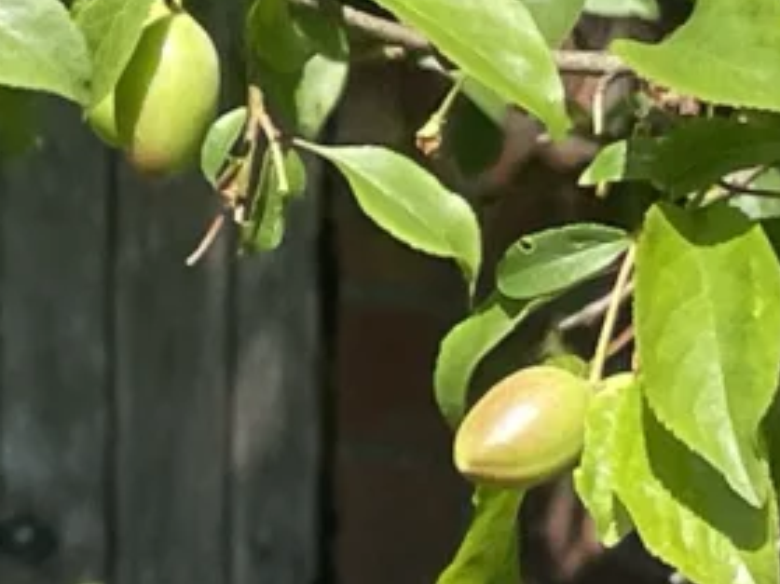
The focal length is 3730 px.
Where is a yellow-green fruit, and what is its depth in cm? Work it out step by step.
Location: (166, 96)
Endpoints: (152, 174), (183, 12)
Span in the image = √((183 − 152)² + (174 − 12)²) = 165 px
Actual span ≈ 2.8 cm
Depth = focal length × actual span ÷ span in the image = 3730 × 2.8 ÷ 165 = 63.3 cm
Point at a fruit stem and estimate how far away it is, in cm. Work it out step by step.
Location: (613, 314)
Endpoints: (594, 387), (633, 244)
Span in the image = √((633 − 594)² + (387 − 244)²) = 148 px
Actual span ≈ 2.5 cm
Depth = focal length × actual span ÷ span in the image = 3730 × 2.5 ÷ 148 = 63.0 cm
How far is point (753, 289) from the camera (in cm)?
60.3
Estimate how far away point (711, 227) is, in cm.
61.9
